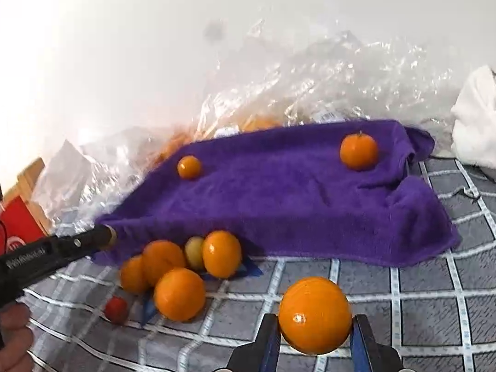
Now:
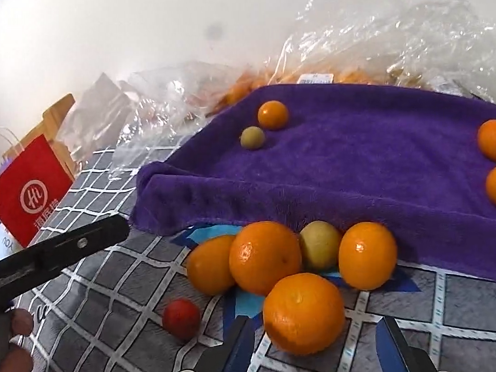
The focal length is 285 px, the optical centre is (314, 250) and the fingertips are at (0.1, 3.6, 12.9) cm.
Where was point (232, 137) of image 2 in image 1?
[159, 189]
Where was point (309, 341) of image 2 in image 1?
[177, 307]
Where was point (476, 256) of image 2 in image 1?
[306, 242]
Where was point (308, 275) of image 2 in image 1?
[179, 270]
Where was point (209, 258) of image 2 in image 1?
[130, 270]
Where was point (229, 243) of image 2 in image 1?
[141, 258]
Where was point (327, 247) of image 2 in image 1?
[198, 252]
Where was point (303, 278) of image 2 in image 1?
[176, 270]
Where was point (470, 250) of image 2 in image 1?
[301, 238]
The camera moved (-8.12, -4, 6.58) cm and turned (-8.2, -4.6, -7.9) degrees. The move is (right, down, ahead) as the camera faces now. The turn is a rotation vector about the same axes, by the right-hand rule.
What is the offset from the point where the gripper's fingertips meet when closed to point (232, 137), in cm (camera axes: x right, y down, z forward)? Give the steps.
Match in image 1: (159, 189)
Lens distortion: too large to triangulate
Depth by eye ≈ 27.5 cm
Right of the camera ≈ -8.7 cm
Down from the camera ≈ -12.0 cm
From the fingertips = (right, down, depth) - fingertips = (-8.7, -12.0, 27.5) - (0.1, 3.6, 12.9) = (-8.8, -15.6, 14.6) cm
Would closing now pinch that exact spot? no
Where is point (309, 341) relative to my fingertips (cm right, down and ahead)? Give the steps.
Match in image 1: (177, 307)
Lens distortion: too large to triangulate
Depth by eye ≈ 12.2 cm
Right of the camera = (x - centre x) × depth / focal length = (309 - 314) × 12.2 / 285 = -0.2 cm
Down from the camera = (y - centre y) × depth / focal length = (341 - 250) × 12.2 / 285 = 3.9 cm
From the fingertips = (right, down, depth) - fingertips = (-0.2, 3.9, 12.2) - (0.1, 3.6, 12.9) = (-0.3, 0.3, -0.7) cm
Would closing now pinch that exact spot? yes
